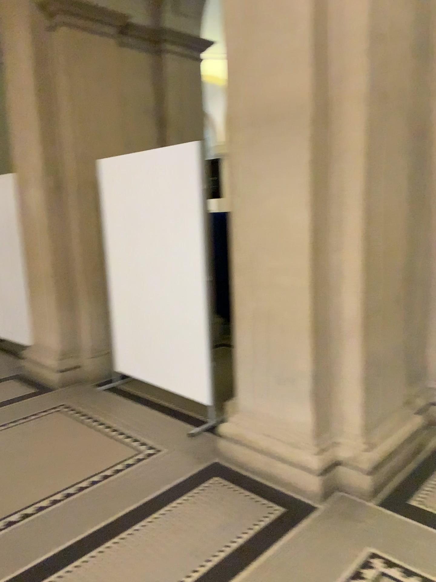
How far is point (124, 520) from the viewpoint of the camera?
7.74 ft

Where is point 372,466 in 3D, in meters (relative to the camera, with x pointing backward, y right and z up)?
(-2.50, 0.80, -0.92)

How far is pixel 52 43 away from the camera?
3.92m

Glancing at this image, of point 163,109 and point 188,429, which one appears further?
point 163,109

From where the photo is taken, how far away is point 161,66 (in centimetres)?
473

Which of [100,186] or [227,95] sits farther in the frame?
[100,186]

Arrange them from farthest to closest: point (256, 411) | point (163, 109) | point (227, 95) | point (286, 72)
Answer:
1. point (163, 109)
2. point (256, 411)
3. point (227, 95)
4. point (286, 72)

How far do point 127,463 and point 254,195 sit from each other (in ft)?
5.75

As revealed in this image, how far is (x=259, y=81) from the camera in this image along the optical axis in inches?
95.4

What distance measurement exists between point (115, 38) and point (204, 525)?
399cm

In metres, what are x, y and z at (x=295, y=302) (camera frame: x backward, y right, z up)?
(-2.47, 0.39, -0.07)

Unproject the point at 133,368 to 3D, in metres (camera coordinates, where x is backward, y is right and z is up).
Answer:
(-4.02, -0.71, -0.66)

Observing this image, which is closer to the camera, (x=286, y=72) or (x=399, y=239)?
(x=286, y=72)

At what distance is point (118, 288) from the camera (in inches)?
158

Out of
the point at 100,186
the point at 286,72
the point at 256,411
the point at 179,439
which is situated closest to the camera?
the point at 286,72

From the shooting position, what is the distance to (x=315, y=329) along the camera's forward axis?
2.54 meters

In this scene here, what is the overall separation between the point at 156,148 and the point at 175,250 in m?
1.64

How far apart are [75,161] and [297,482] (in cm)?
311

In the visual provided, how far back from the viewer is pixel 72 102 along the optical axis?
159 inches

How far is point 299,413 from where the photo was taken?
256 centimetres

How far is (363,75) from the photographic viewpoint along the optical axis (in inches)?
89.4

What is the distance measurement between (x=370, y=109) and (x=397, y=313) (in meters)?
1.21

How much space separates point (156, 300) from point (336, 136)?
182cm
